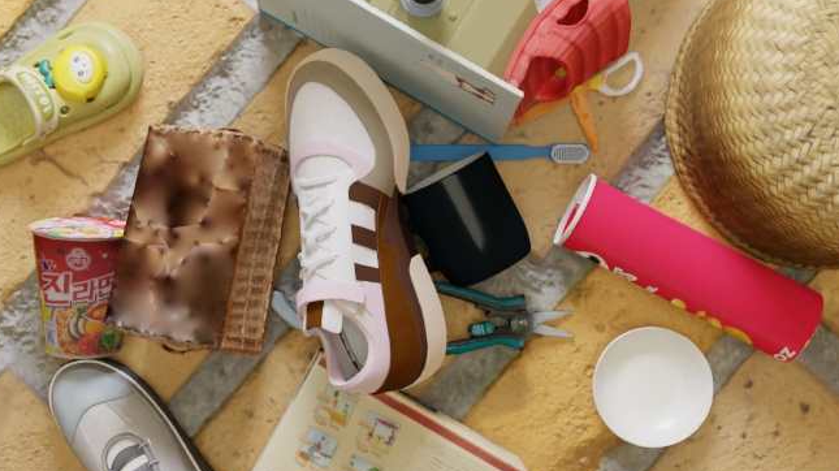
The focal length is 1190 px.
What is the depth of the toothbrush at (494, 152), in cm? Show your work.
Opposite edges: (410, 153), (591, 153)
Real span across the view ~ 16.2 cm
Span in the image = 591 - 410 = 181 px
Distance = focal length * real span / span in the image = 1190 * 16.2 / 181 = 106.5 cm
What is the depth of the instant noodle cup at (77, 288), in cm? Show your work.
Opposite edges: (77, 215), (77, 358)
Real span across the view ~ 12.6 cm
Span in the image = 358 - 215 = 143 px
Distance = focal length * real span / span in the image = 1190 * 12.6 / 143 = 104.9 cm
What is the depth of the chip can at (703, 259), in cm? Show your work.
Opposite edges: (567, 205), (814, 334)
Real span across the view ~ 24.1 cm
Span in the image = sqrt((814 - 567)**2 + (334 - 205)**2) = 279 px
Distance = focal length * real span / span in the image = 1190 * 24.1 / 279 = 102.8 cm
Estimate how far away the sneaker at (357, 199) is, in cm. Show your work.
Opposite edges: (319, 50), (387, 391)
Real span across the view ~ 28.7 cm
Span in the image = sqrt((387 - 319)**2 + (391 - 50)**2) = 348 px
Distance = focal length * real span / span in the image = 1190 * 28.7 / 348 = 98.1 cm
